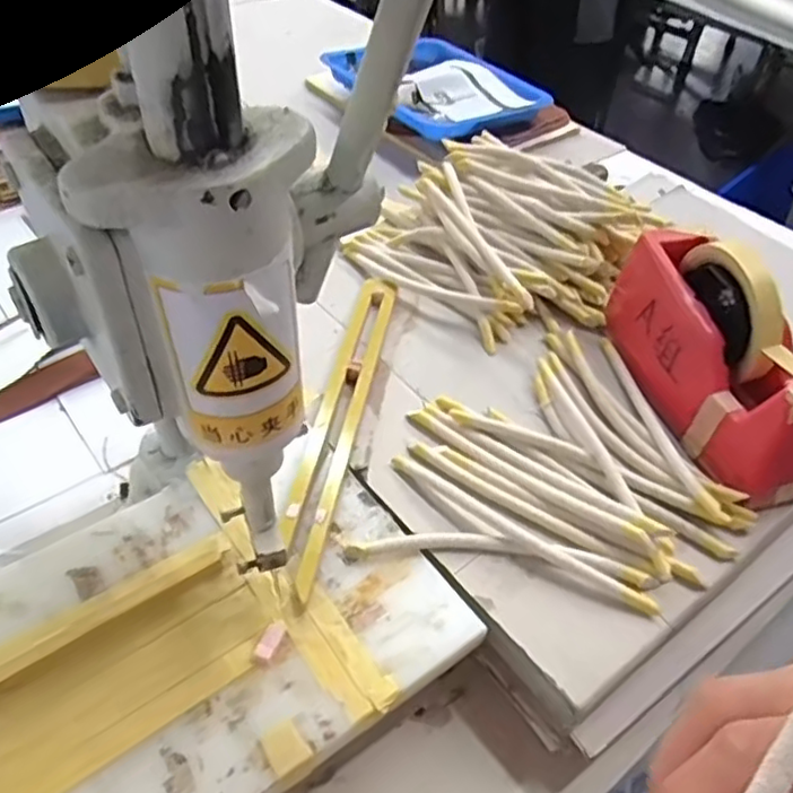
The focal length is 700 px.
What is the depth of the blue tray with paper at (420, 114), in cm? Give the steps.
Edges: (320, 57), (552, 104)
Actual size: about 33.1 cm
Apparent size = sqrt((552 - 320)^2 + (104 - 57)^2) = 237 px
Distance from the camera = focal length * actual size / apparent size = 700 * 33.1 / 237 = 97.8 cm
